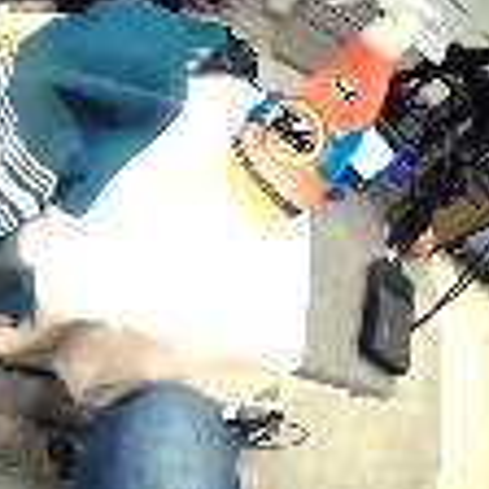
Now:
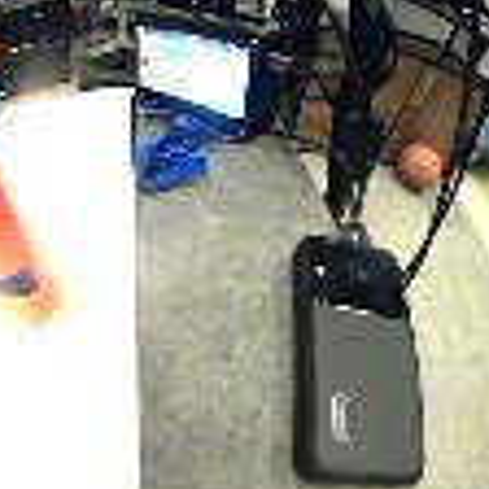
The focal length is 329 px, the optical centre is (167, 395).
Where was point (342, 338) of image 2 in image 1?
[387, 306]
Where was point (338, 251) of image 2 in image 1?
[392, 269]
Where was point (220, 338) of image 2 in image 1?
[334, 284]
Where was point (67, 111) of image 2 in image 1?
hidden
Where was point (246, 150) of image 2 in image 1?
[356, 195]
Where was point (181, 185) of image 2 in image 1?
[326, 198]
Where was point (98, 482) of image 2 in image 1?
[284, 325]
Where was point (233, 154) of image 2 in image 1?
[350, 194]
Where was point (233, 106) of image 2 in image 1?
[360, 167]
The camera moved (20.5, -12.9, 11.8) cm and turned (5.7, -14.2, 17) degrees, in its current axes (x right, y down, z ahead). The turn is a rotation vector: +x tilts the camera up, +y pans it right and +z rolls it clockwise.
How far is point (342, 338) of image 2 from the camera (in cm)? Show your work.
Match in image 1: (387, 306)
Lens distortion: too large to triangulate
Depth ≈ 16.5 cm
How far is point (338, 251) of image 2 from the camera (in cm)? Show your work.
Match in image 1: (392, 269)
Lens distortion: too large to triangulate
Depth ≈ 17.6 cm
